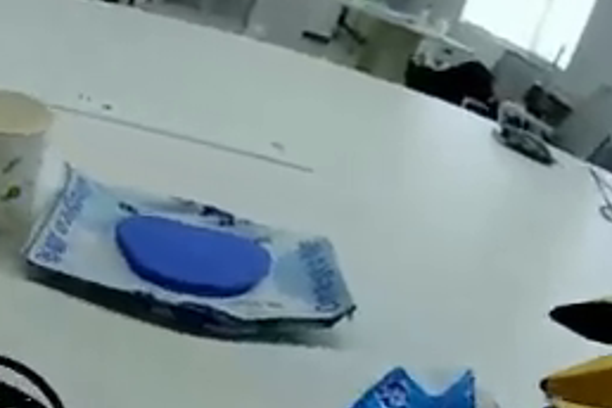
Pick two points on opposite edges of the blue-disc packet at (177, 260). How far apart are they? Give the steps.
True size: about 21.1 cm
Edges: (39, 222), (352, 310)
Apparent size = sqrt((352 - 39)^2 + (310 - 222)^2) = 325 px
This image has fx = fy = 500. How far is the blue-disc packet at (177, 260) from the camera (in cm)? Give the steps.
Depth = focal length * true size / apparent size = 500 * 21.1 / 325 = 32.5 cm
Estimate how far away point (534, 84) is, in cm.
243.8
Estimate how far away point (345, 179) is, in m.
0.560
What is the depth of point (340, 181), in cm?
55.1
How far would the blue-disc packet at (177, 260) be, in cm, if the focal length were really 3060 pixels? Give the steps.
Depth = focal length * true size / apparent size = 3060 * 21.1 / 325 = 198.7 cm
